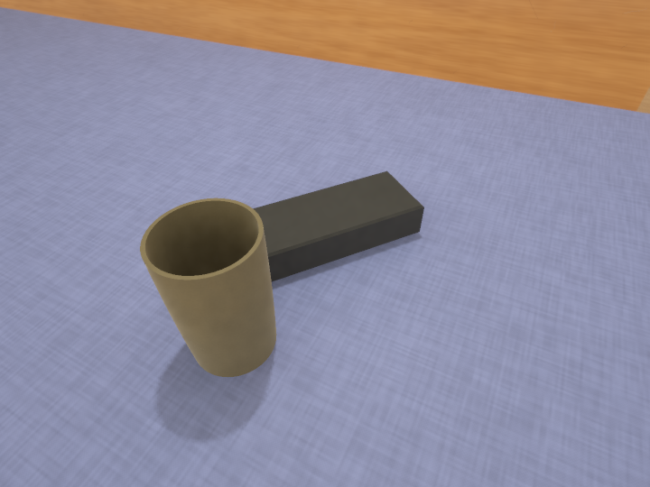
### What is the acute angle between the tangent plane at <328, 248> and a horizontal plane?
Approx. 90 degrees

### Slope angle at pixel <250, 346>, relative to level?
Approx. 87 degrees

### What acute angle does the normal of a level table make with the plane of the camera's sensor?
Approx. 44 degrees

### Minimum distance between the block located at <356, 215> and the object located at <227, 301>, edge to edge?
Approx. 0.4 inches

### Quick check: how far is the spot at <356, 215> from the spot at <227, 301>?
Approx. 4.6 inches

